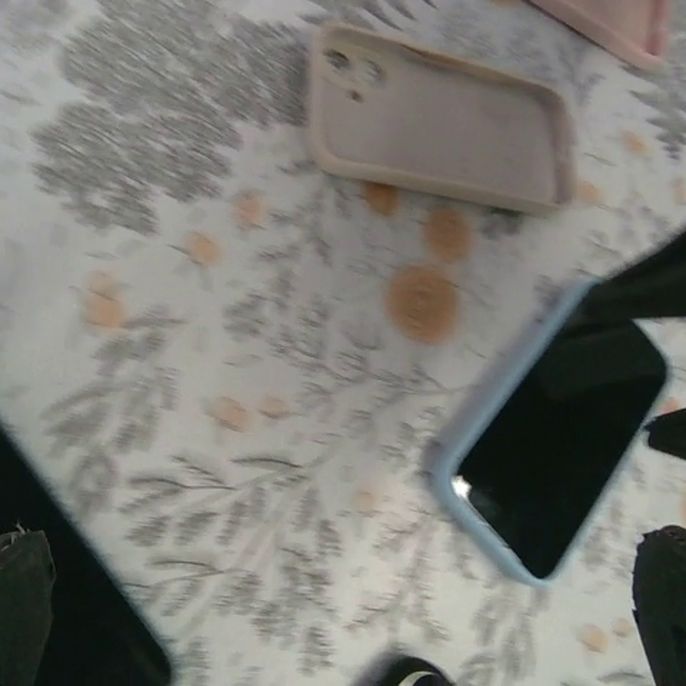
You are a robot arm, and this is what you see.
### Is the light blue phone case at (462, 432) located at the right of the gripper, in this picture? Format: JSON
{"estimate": true}

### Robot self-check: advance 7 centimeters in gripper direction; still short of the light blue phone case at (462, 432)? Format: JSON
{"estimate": true}

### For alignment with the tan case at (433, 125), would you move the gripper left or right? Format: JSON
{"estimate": "right"}

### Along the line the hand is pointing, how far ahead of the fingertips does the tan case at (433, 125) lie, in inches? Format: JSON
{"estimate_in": 10.3}

